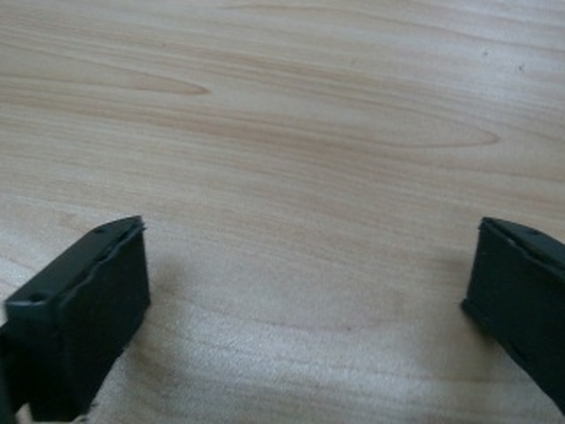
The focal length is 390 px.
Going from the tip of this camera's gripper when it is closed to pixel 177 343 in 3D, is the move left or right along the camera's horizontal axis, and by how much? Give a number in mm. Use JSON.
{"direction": "left", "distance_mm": 33}

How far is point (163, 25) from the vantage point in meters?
0.153

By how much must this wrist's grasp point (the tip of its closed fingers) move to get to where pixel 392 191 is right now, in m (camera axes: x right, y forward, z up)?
(0.027, 0.004, 0.013)

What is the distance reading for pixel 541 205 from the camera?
0.115 meters

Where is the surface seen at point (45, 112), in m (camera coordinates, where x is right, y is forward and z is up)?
(-0.082, 0.131, 0.035)

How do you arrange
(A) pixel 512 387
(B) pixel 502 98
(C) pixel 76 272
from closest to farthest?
1. (C) pixel 76 272
2. (A) pixel 512 387
3. (B) pixel 502 98

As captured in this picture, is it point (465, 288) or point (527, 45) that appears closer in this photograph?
point (465, 288)

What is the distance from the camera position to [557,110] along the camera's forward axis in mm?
133

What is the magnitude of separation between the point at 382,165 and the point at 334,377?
64mm

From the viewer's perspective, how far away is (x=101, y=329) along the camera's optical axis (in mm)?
67

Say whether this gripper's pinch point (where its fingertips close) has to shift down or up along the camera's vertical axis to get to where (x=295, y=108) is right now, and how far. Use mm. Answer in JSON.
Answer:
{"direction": "up", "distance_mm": 42}

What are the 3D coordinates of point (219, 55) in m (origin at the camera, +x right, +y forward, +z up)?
(-0.024, 0.145, 0.059)

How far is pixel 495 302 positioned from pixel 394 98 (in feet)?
0.266

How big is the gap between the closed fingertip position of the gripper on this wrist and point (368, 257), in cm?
1.9

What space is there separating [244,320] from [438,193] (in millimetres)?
68

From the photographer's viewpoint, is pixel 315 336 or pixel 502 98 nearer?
pixel 315 336

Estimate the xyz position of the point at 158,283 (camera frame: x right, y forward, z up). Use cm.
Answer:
(-3.3, 10.2, -1.9)

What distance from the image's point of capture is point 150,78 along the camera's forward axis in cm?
13.9

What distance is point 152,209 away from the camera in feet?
0.370

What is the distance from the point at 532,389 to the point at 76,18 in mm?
199

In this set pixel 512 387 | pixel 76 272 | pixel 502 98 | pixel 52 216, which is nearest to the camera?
pixel 76 272

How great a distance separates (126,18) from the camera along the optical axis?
0.155m

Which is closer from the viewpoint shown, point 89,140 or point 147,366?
point 147,366

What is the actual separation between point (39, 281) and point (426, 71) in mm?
138

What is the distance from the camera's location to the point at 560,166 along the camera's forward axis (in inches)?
4.79

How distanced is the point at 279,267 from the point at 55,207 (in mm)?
69

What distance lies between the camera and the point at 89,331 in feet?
0.209
